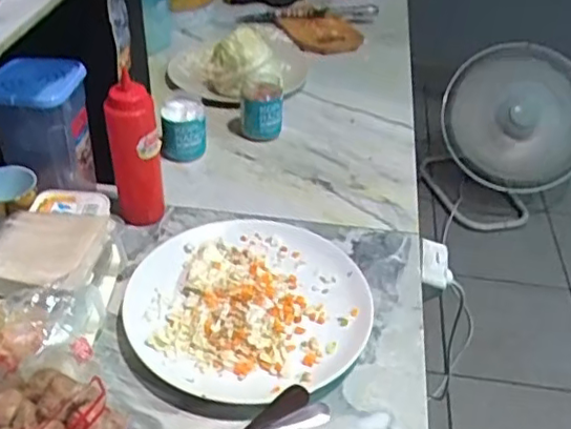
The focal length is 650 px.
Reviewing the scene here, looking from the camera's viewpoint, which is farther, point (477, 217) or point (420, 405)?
point (477, 217)

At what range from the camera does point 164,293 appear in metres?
0.726

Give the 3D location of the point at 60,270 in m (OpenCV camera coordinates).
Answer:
(-0.212, 0.053, 0.599)

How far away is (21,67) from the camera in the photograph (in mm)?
752

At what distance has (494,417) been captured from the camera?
169.7 cm

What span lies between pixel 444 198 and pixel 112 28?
188.2cm

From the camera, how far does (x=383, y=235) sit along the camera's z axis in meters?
0.867

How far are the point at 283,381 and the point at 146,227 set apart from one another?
30.7 centimetres

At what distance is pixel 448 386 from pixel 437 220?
0.769 metres

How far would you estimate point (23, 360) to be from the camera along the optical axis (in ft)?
1.830

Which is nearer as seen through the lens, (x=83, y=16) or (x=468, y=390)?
(x=83, y=16)

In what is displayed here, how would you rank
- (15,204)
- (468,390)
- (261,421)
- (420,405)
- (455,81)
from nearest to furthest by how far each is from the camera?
(261,421), (420,405), (15,204), (468,390), (455,81)

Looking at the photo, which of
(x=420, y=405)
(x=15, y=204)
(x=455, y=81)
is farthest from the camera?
(x=455, y=81)

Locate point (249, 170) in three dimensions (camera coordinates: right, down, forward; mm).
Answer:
(-54, -65, 968)

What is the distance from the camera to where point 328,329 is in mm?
704

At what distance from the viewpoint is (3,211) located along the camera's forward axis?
72.2cm

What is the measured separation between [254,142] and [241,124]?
0.116 ft

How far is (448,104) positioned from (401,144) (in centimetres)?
155.5

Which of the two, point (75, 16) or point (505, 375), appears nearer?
point (75, 16)

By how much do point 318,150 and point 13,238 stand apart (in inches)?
20.29

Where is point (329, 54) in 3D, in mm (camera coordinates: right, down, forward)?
(90, -332, 1349)

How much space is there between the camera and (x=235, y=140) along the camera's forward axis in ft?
3.332

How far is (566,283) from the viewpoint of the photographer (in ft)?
7.179
